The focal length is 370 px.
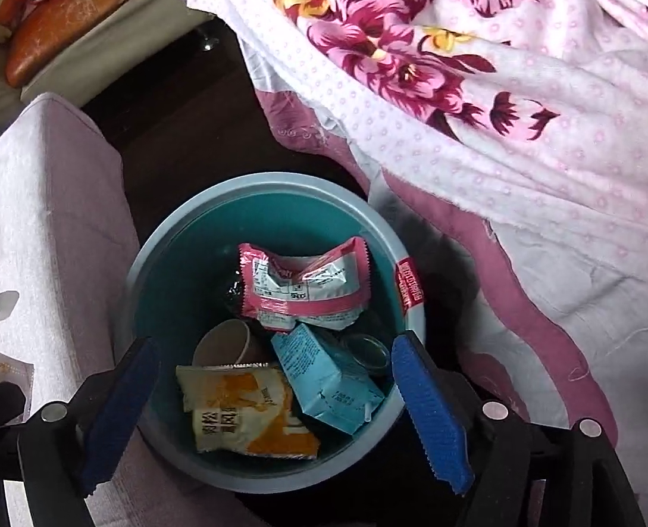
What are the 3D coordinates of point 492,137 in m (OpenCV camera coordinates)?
(0.082, -0.058, 0.153)

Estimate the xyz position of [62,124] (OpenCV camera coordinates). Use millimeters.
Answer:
(-319, -171, 343)

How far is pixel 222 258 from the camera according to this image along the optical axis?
1.080 feet

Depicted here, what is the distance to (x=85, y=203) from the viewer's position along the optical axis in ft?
1.020

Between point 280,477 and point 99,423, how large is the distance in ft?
0.547

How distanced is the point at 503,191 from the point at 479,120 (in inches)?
1.46

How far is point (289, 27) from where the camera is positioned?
28.5cm

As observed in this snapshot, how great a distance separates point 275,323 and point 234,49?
42.11 inches

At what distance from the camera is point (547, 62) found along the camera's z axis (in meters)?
0.107

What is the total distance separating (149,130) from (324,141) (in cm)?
73.2

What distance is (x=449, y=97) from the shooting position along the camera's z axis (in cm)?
17.1

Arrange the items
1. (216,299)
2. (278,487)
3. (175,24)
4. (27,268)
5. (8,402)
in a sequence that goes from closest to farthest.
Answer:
1. (8,402)
2. (278,487)
3. (27,268)
4. (216,299)
5. (175,24)

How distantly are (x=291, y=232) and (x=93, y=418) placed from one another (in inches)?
10.22

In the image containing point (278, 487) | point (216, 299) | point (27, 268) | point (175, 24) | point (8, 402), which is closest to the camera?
point (8, 402)

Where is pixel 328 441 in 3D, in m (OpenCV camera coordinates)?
(0.007, 0.129, 0.244)

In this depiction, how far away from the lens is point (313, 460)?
8.66 inches

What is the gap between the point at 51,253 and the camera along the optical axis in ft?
0.760

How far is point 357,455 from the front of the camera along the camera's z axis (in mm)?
197

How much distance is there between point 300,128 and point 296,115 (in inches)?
1.08

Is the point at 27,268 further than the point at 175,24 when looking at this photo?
No

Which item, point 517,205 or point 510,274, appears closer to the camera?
point 517,205

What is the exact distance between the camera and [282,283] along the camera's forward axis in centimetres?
28.2

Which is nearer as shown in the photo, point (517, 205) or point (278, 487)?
point (517, 205)
